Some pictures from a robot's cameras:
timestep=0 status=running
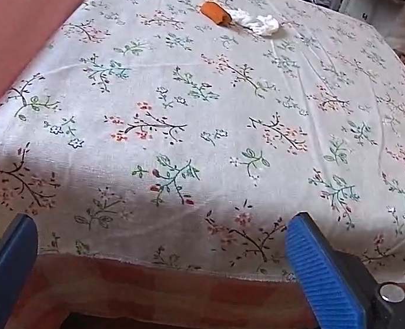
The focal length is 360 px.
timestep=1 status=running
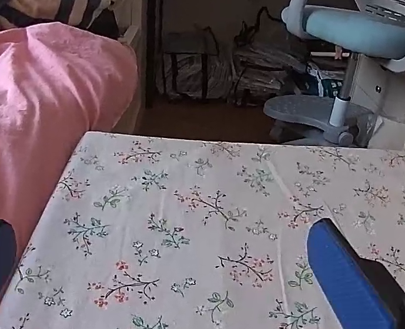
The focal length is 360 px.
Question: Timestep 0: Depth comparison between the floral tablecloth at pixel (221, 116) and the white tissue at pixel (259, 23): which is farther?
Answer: the white tissue

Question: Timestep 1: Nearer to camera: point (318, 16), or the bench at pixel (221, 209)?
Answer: the bench at pixel (221, 209)

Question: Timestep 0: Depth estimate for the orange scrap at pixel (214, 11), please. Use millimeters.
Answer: 433 millimeters

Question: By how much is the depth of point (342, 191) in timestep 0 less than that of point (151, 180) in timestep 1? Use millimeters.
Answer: 154 millimeters

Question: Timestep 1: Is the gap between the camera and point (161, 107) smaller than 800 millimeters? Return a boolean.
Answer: false

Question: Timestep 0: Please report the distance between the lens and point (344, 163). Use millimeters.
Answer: 296 millimeters

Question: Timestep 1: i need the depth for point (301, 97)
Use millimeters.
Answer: 1326 millimeters

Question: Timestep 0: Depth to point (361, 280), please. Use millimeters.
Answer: 85 millimeters

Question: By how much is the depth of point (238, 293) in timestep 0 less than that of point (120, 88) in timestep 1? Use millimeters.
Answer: 302 millimeters

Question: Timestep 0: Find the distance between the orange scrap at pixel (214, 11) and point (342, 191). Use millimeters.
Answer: 287 millimeters

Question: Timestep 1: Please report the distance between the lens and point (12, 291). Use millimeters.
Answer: 264 millimeters

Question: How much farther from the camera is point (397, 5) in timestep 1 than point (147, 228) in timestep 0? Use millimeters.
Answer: 493 millimeters

